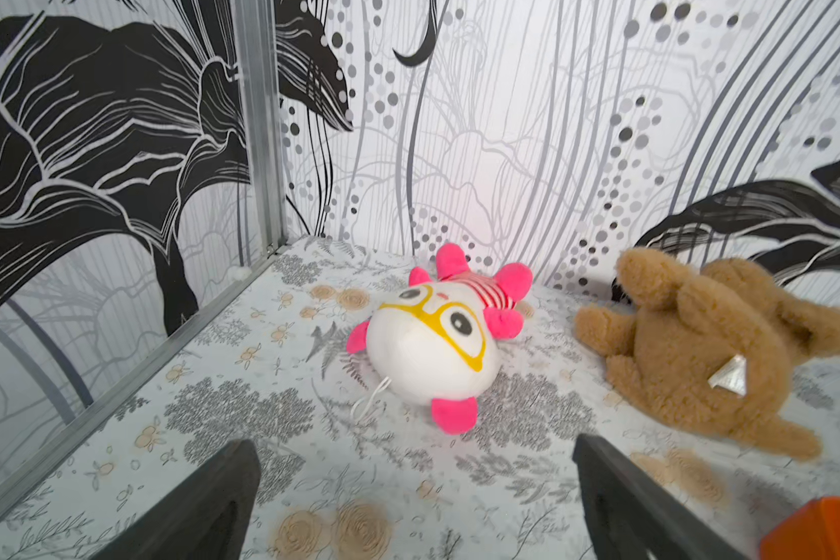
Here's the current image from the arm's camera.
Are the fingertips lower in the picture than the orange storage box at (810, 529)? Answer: No
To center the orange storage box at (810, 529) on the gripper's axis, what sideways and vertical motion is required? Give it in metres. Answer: Right by 0.262 metres and down by 0.160 metres
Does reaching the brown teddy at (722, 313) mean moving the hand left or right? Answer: Right
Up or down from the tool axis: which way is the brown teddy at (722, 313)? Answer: Down
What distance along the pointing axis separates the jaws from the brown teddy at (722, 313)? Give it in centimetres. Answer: ~17.8 centimetres
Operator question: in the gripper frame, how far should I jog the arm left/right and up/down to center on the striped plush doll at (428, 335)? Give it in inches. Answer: Right by 0.7 inches and down by 3.7 inches
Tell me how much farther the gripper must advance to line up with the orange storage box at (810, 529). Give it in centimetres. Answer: ~6.0 centimetres
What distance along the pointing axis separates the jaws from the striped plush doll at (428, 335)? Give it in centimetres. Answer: ~16.4 centimetres
